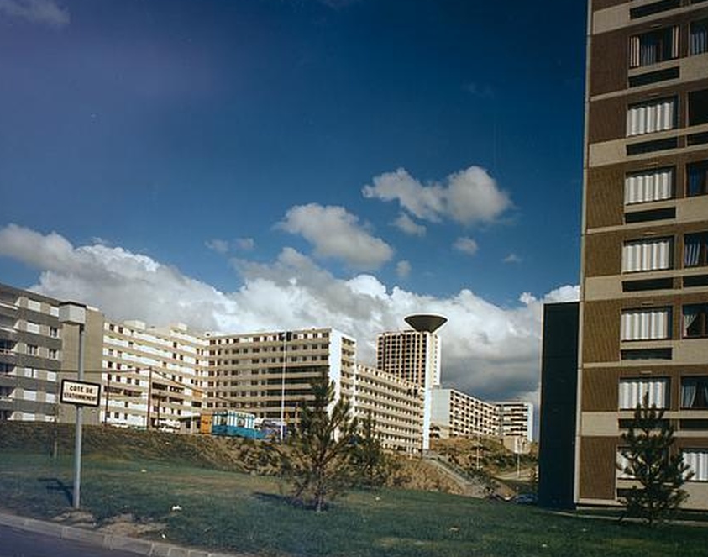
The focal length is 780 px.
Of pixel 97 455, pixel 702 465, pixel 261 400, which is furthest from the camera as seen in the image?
pixel 261 400

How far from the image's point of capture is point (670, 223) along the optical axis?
32.4 metres

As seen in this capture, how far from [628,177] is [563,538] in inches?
815

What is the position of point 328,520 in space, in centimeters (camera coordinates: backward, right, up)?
(-1711, -55, -530)

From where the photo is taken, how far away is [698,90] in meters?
32.5

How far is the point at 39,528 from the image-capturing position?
45.4 feet

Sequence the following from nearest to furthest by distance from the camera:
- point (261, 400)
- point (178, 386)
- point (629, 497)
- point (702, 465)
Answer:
point (629, 497), point (702, 465), point (261, 400), point (178, 386)

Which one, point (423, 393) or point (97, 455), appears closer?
point (97, 455)

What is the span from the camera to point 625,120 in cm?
3428

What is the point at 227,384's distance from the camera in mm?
60933

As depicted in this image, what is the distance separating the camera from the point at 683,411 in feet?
103

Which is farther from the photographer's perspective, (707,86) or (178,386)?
(178,386)

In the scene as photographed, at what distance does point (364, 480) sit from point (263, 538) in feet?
55.3

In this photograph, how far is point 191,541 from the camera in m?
12.9

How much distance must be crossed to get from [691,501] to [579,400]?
5.91m

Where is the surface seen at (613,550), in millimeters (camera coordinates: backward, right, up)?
(-15394, 5086, -5336)

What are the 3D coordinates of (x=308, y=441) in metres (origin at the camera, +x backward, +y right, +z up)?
(-18.21, -1.06, -3.80)

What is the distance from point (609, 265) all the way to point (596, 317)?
232cm

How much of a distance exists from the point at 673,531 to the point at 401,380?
1433 inches

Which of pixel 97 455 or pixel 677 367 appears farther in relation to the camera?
pixel 97 455

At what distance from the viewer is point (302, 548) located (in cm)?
1265

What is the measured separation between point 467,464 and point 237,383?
20.3 meters

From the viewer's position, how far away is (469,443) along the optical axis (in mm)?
77503
